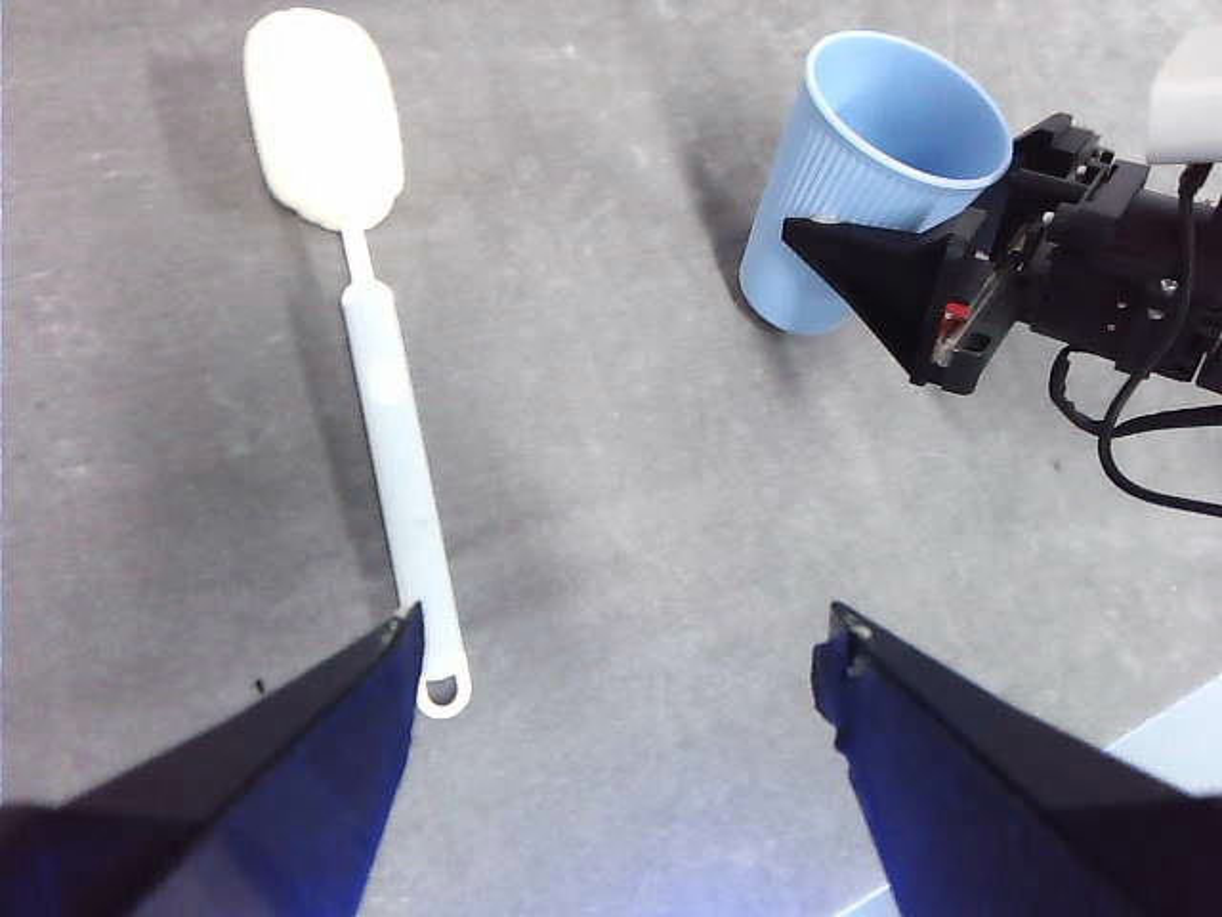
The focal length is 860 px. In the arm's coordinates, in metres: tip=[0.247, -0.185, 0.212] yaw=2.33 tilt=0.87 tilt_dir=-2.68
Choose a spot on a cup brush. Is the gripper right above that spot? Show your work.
Cup brush: pixel (371, 365)
Where the gripper would land: (430, 802)
Gap right in the picture: about -0.041 m
Gap up in the picture: about 0.150 m
Picture right, in the arm's axes = (cos(yaw), sin(yaw)) = (cos(2.33), sin(2.33)) = (-0.688, 0.725)
Picture up, in the arm's axes = (-sin(yaw), cos(yaw)) = (-0.725, -0.688)
Move = gap right * picture right + gap up * picture up = -0.041 * (-0.688, 0.725) + 0.150 * (-0.725, -0.688) = (-0.081, -0.133) m
New position = tip + move = (0.247, -0.185) + (-0.081, -0.133) = (0.166, -0.318) m
Distance to move = sqrt((-0.081)^2 + (-0.133)^2) = 0.156 m
Lined up (within 0.02 m)? 0.156 >= 0.02, so no
